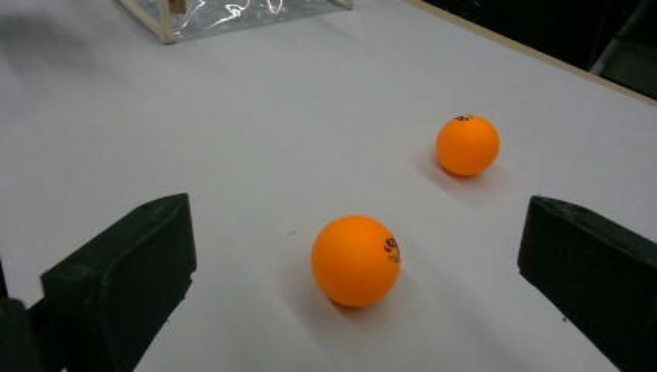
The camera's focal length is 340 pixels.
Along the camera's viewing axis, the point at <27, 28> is 12.4 inches out.
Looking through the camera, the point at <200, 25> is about 14.3 inches away.
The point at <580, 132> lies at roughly 11.6 inches from the camera.
